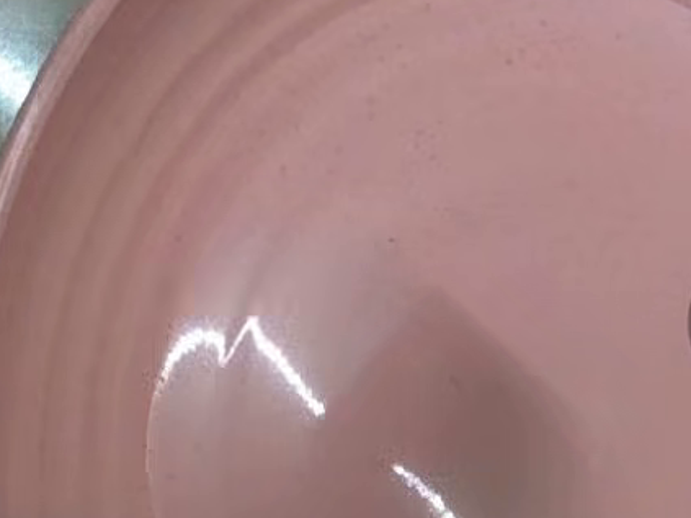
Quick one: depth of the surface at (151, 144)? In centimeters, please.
13.9 centimeters.
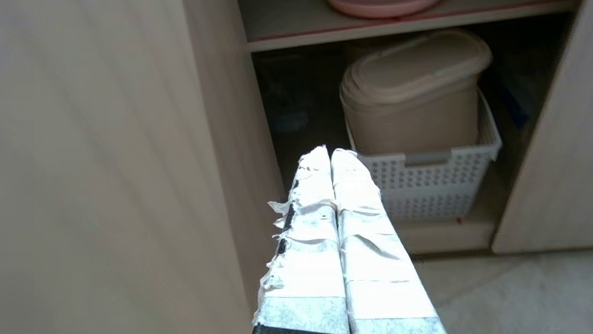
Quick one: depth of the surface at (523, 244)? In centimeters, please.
73.3 centimeters.
